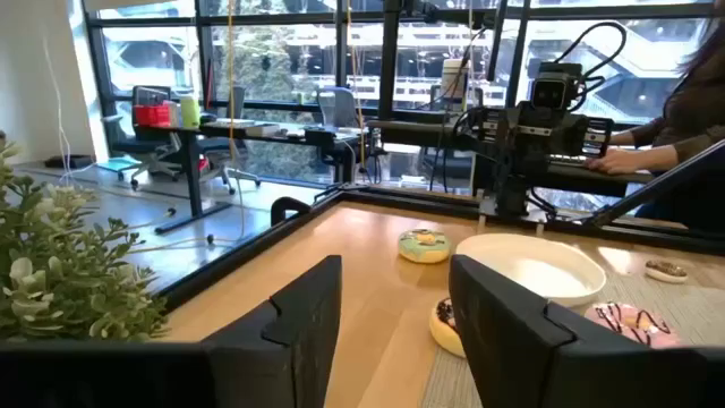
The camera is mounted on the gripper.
Depth to the spot at column 108, row 203, please. -> 341.7 cm.
Of the two, the spot at column 458, row 375 and the spot at column 367, row 324, which is closest to the camera? -> The spot at column 458, row 375.
Is it the case that the spot at column 113, row 256 lies farther from the camera than the spot at column 428, row 47? -> No.
From the camera, how far is the spot at column 355, row 324? -> 39.7 cm.
40 cm: is the spot at column 295, row 255 farther than that from the camera? -> Yes.
The spot at column 428, row 47 from the spot at column 108, row 203, distance? -> 328.0 cm.
I want to know how far the spot at column 367, row 324 is from the spot at column 458, row 375. -> 11.1 cm.
